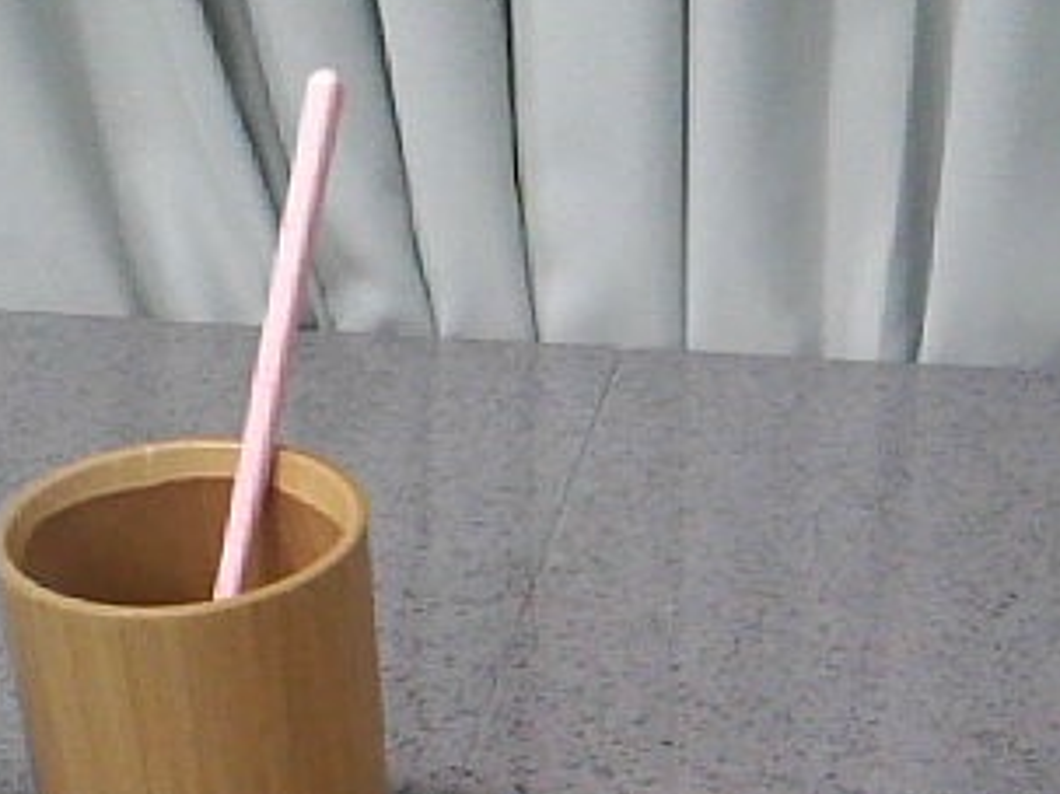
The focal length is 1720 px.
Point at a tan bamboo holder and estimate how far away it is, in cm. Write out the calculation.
Position in the image: (204, 729)
Edge pixels: (40, 786), (380, 720)
Span in the image = √((380 - 40)² + (786 - 720)²) = 346 px
Physical span ≈ 7.6 cm
Distance = focal length × physical span / span in the image = 1720 × 7.6 / 346 = 37.8 cm
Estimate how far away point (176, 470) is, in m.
0.416
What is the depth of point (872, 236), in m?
0.775
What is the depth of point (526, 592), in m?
0.612
